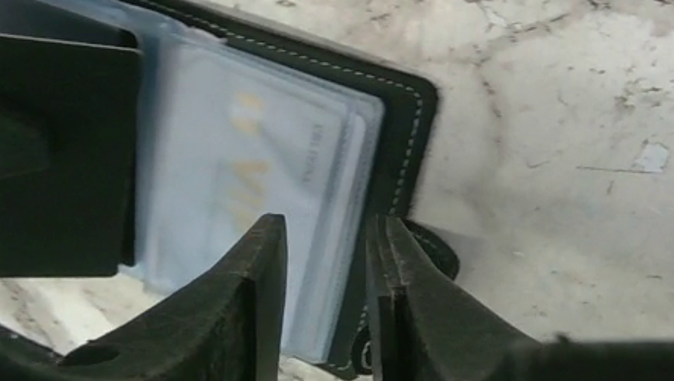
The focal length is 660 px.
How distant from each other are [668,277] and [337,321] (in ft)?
0.30

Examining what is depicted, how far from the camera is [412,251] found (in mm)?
117

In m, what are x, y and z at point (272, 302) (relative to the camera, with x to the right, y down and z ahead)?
(-0.012, 0.021, 0.125)

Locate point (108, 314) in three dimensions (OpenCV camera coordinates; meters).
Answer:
(-0.087, 0.047, 0.257)

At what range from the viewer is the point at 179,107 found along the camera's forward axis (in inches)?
7.32

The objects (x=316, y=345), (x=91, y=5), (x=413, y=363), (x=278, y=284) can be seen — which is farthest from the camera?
(x=316, y=345)

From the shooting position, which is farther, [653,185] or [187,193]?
[187,193]

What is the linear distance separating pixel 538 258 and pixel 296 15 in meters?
0.09

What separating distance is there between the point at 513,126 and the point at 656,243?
1.78 inches

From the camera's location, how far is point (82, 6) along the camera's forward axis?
18.3cm

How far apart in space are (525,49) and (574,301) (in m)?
0.07

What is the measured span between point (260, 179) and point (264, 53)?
0.117 ft

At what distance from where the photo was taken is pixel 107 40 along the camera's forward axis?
183 millimetres

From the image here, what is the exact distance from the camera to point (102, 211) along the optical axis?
0.20 m

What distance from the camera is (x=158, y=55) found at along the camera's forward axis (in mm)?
181

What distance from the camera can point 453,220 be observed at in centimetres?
17.9

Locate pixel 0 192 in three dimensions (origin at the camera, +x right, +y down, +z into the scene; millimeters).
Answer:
(-92, 0, 184)

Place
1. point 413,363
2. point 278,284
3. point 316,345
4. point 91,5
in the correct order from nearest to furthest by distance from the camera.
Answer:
point 413,363
point 278,284
point 91,5
point 316,345

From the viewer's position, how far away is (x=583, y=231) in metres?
0.17

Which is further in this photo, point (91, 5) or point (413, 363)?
point (91, 5)

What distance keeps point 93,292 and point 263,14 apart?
0.14 m

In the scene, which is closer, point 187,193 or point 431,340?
point 431,340

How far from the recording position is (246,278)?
0.10m
